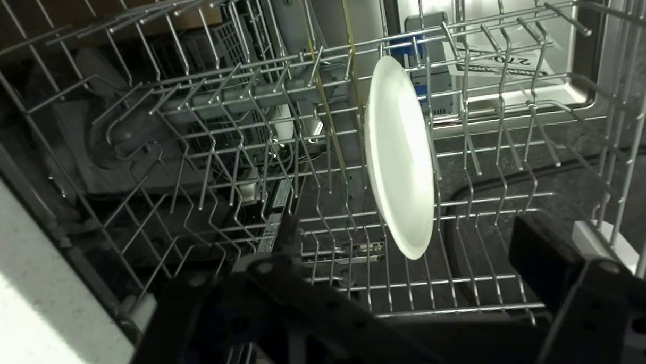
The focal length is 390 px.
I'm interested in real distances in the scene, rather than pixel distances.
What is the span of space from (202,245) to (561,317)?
52.6 centimetres

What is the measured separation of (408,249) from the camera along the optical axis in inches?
12.62

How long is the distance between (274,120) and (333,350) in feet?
1.290

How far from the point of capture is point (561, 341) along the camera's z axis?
0.255 ft

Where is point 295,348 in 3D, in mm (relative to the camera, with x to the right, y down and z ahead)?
(-7, 42, 98)

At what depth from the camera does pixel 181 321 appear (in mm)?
93

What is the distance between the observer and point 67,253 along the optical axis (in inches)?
8.67

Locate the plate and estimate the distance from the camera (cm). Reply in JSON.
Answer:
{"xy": [399, 158], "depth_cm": 37.5}

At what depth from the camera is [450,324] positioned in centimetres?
9.5

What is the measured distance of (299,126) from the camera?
45.1 centimetres

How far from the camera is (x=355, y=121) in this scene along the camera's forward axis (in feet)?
1.456

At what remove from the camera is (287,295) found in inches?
3.90

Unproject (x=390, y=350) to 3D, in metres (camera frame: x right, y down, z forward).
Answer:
(0.013, 0.033, 0.075)

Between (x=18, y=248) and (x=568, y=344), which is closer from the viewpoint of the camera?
(x=568, y=344)

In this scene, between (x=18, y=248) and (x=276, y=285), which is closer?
(x=276, y=285)

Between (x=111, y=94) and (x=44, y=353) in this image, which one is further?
(x=111, y=94)

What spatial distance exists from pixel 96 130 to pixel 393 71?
303 millimetres

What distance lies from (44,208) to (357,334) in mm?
202
